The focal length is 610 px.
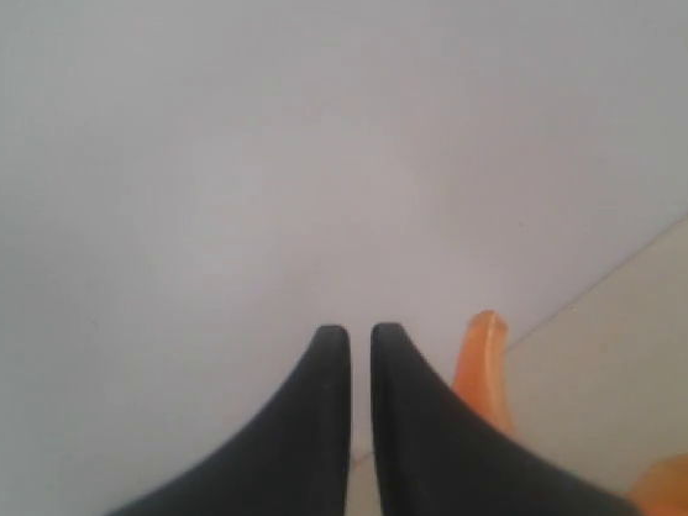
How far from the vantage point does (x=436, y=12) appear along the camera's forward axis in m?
0.356

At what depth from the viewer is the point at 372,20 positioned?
345mm

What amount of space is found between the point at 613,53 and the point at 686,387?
23.2cm

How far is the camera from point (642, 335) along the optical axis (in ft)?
1.504

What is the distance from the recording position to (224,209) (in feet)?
1.202

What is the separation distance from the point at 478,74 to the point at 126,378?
0.969ft

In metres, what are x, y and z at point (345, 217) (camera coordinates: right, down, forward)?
(0.001, -0.027, 0.399)

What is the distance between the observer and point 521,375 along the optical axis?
48.2cm

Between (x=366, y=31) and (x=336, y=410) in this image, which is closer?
(x=336, y=410)

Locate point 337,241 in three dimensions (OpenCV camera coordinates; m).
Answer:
(-0.004, -0.011, 0.406)

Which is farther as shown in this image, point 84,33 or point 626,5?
point 626,5

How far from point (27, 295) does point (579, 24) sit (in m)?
0.377

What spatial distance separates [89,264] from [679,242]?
45.1 centimetres

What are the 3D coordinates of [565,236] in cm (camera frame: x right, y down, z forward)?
(17.5, -1.7, 48.0)

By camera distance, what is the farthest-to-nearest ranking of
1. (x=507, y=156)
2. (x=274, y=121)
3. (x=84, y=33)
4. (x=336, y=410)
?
(x=507, y=156) → (x=274, y=121) → (x=84, y=33) → (x=336, y=410)

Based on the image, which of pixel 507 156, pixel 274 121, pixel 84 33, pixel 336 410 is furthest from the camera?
pixel 507 156

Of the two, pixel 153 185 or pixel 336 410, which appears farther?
pixel 153 185

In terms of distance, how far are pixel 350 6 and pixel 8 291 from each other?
246mm

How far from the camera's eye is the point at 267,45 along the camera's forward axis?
0.331 metres

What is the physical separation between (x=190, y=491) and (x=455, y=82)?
1.172 feet

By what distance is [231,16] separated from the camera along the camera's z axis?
1.046 feet

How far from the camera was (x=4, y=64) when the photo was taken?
289 millimetres

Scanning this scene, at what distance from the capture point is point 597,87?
42.2cm
